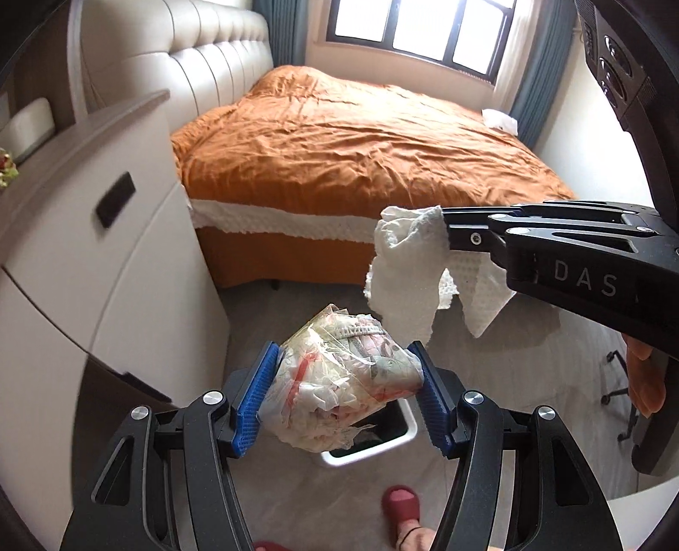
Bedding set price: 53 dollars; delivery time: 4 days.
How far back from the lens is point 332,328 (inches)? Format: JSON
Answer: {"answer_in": 3.8}
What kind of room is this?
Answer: It is a bedroom with a grey floor.
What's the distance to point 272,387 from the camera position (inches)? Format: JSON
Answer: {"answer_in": 3.4}
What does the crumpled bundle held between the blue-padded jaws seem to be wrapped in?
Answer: Clear, thin plastic
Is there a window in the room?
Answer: Yes, there is.
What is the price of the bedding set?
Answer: The bedding set costs 53 dollars.
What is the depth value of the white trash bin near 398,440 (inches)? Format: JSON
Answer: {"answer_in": 17.6}
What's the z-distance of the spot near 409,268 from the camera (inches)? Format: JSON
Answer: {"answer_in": 4.9}
